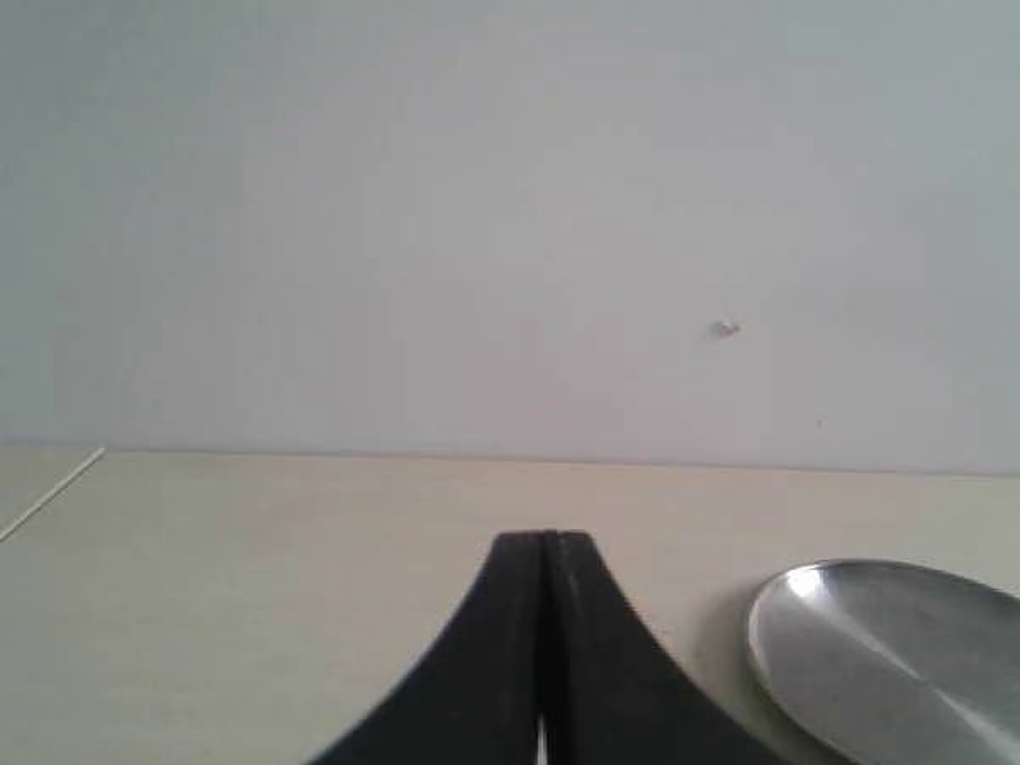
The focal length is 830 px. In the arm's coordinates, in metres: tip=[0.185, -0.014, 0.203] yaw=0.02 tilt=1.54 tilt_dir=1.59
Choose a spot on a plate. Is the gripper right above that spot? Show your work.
Plate: pixel (925, 677)
Going straight down, the gripper lands: below the image
Gap right in the image ≈ 0.216 m
Gap up in the image ≈ 0.261 m
Image right, in the arm's axes = (cos(yaw), sin(yaw)) = (cos(0.02), sin(0.02)) = (1.000, 0.020)
Image up, in the arm's axes = (-sin(yaw), cos(yaw)) = (-0.020, 1.000)
Move = gap right × image right + gap up × image up = 0.216 × (1.000, 0.020) + 0.261 × (-0.020, 1.000) = (0.211, 0.265) m
Goal = tip + move = (0.185, -0.014) + (0.211, 0.265) = (0.396, 0.251) m
Distance to move = √(0.211² + 0.265²) = 0.339 m
Lined up (within 0.02 m)? 0.339 ≥ 0.02, so no
